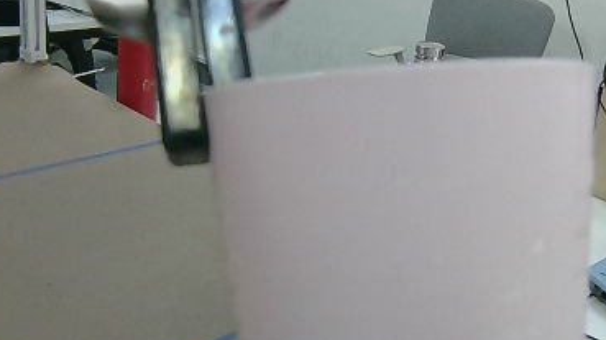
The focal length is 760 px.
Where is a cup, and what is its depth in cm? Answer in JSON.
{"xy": [406, 204], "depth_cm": 13.4}
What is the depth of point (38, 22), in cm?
123.9
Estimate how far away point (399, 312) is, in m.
0.137
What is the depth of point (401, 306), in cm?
13.7
